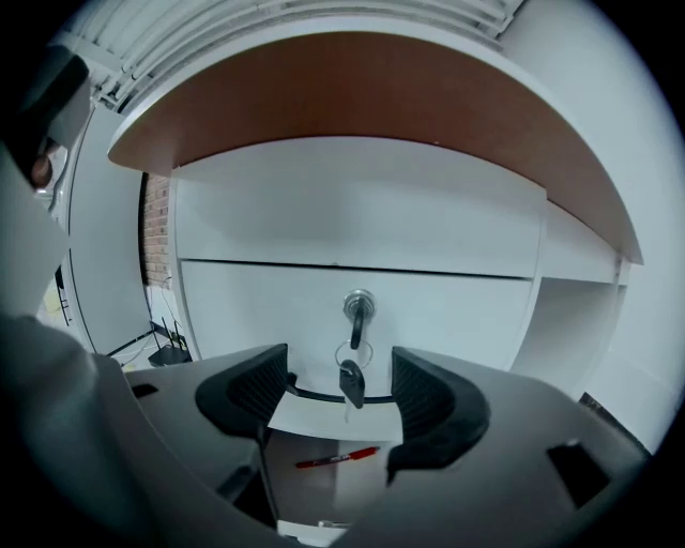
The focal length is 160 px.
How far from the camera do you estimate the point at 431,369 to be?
2.45 inches

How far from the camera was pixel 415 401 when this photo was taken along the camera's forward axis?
64mm

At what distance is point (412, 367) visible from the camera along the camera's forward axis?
72 millimetres

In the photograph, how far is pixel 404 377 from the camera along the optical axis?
3.14 inches

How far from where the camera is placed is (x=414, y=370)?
0.070 metres

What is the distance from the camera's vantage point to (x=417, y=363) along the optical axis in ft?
0.233

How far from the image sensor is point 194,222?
0.123 m
